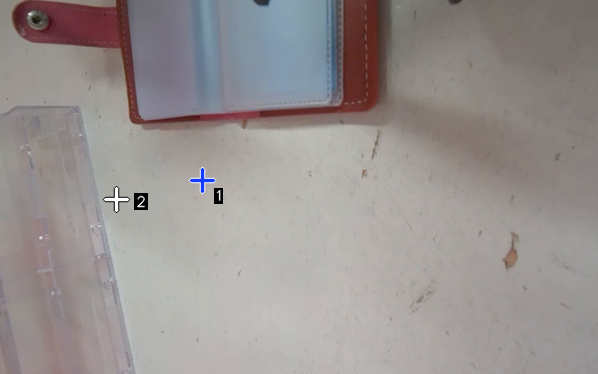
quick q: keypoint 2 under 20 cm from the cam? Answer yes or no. No
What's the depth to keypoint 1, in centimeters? 19.1 cm
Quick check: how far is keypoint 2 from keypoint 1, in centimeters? 9.5 cm
